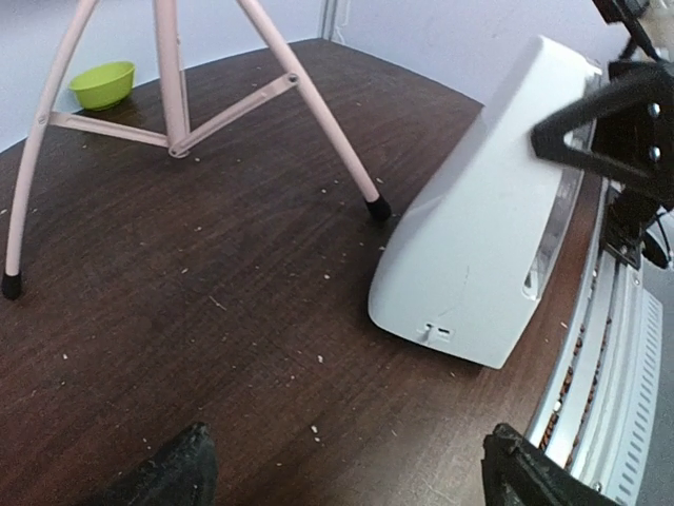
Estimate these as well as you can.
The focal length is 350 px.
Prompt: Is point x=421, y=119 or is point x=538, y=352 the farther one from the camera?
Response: Point x=421, y=119 is more distant.

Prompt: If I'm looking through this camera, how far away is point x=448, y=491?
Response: About 19.0 centimetres.

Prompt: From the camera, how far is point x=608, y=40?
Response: Roughly 42.7 centimetres.

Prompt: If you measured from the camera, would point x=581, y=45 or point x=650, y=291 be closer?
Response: Point x=650, y=291 is closest.

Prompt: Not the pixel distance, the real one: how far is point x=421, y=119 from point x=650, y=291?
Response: Estimated: 40.9 centimetres.

